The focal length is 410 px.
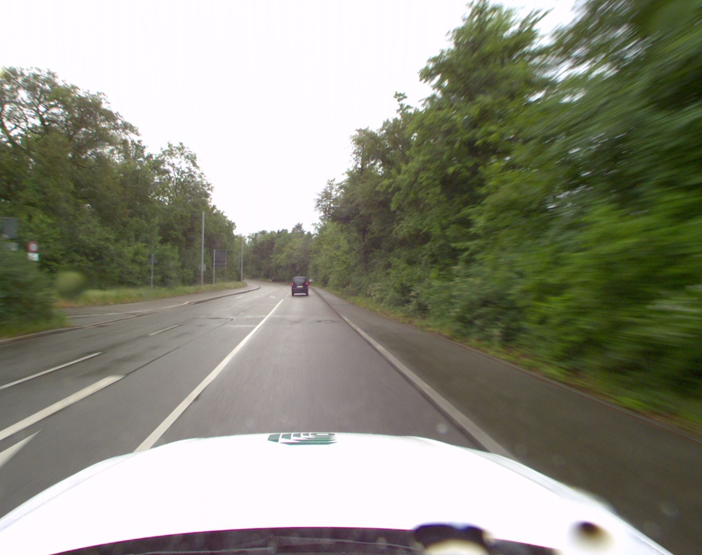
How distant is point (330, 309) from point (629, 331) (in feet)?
57.5

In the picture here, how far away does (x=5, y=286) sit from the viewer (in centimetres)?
966

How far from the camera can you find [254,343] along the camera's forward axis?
393 inches

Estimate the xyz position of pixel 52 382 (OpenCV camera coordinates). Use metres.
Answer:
(-4.58, 1.59, 5.74)

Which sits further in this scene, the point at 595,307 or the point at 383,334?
the point at 383,334

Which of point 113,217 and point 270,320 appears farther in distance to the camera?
point 113,217

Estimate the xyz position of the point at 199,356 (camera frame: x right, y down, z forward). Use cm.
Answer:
(-322, 163, 826)

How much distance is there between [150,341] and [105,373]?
13.0 feet

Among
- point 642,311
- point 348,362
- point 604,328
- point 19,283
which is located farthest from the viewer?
point 19,283

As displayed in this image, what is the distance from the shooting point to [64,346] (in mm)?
9039

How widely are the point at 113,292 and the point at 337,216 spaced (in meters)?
16.8

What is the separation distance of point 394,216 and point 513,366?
53.1 ft

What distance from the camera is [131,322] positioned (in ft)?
47.6

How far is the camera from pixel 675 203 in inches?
215

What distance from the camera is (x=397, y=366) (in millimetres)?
7128

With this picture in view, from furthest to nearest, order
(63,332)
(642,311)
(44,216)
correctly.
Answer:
(44,216) → (63,332) → (642,311)

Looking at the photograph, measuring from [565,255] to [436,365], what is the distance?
8.31 ft

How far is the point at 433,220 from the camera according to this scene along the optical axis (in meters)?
14.8

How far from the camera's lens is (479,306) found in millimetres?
10837

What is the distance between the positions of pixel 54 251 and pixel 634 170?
26.5m

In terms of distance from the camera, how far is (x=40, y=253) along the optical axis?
21.2m

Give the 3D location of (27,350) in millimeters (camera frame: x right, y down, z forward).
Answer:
(-7334, 1635, 8410)

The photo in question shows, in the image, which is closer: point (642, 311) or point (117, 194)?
point (642, 311)
